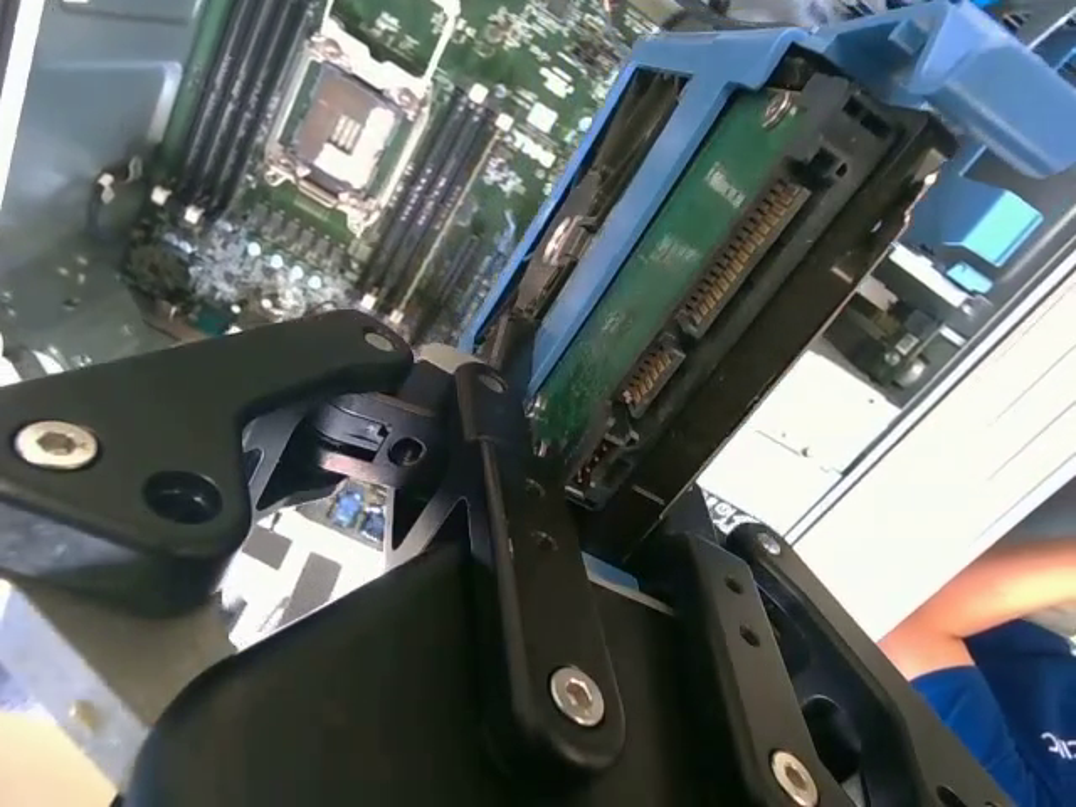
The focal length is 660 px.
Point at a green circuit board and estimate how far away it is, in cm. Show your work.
Location: (733, 167)
Edge pixels: (549, 443), (762, 123)
Size in pixels = √((762 - 549)² + (443 - 123)²) = 384 px
Actual size ≈ 6.1 cm
Depth = focal length · actual size / size in pixels = 660 · 6.1 / 384 = 10.5 cm
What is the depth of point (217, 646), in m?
0.062
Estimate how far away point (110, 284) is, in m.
0.385
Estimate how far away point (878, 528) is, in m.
0.563
